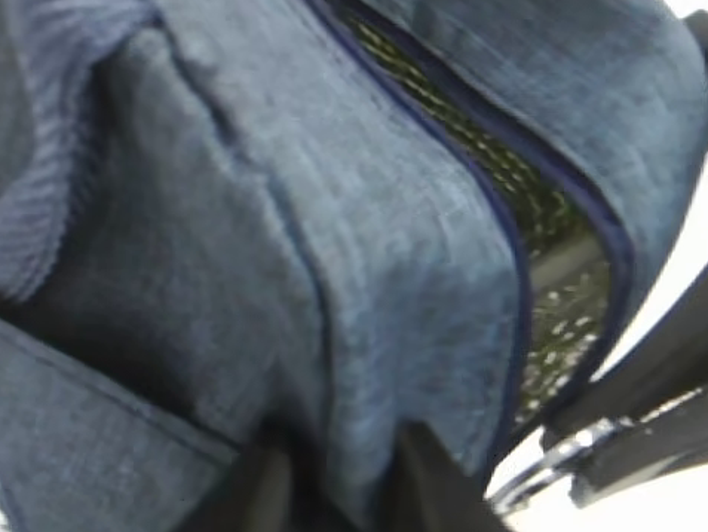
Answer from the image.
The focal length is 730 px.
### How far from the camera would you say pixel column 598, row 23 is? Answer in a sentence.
The distance between the lens and pixel column 598, row 23 is 157 millimetres.

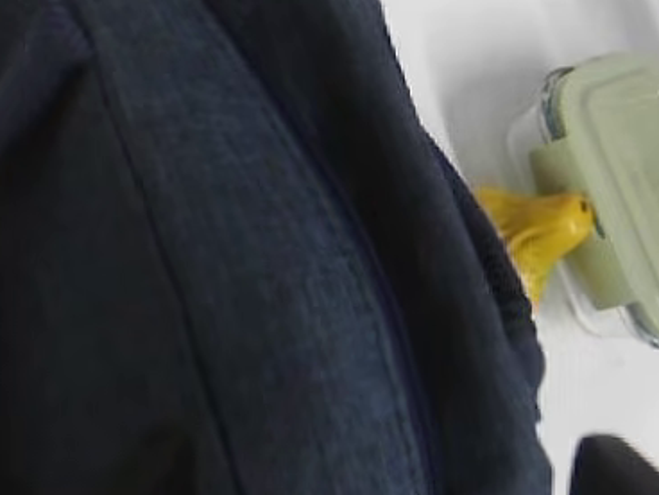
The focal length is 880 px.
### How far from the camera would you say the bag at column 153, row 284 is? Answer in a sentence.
The distance between the lens and the bag at column 153, row 284 is 178 millimetres.

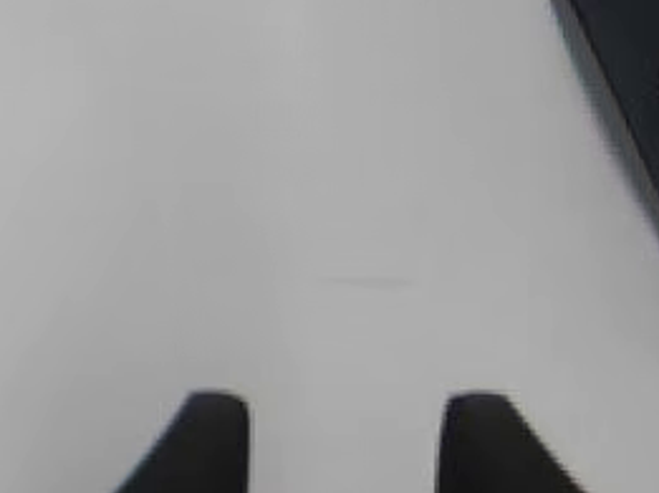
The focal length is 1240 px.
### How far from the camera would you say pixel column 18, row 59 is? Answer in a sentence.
The distance between the lens and pixel column 18, row 59 is 472 millimetres.

